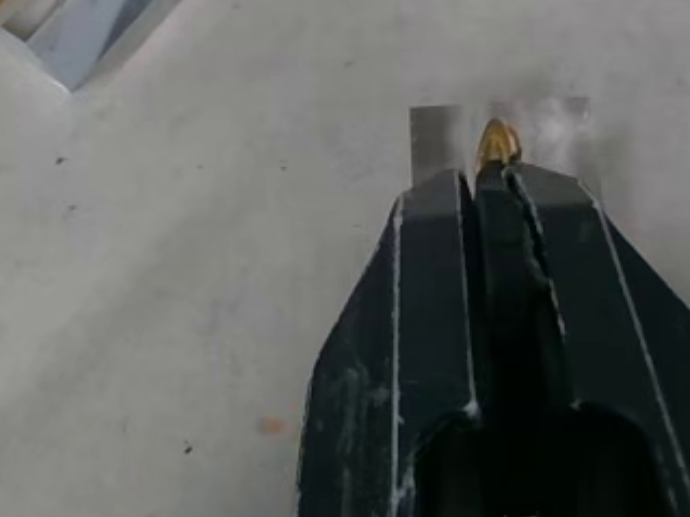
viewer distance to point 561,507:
2.6 inches
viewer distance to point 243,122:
5.9 inches
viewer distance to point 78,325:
5.5 inches
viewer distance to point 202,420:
5.3 inches
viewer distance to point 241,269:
5.5 inches
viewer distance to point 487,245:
3.1 inches
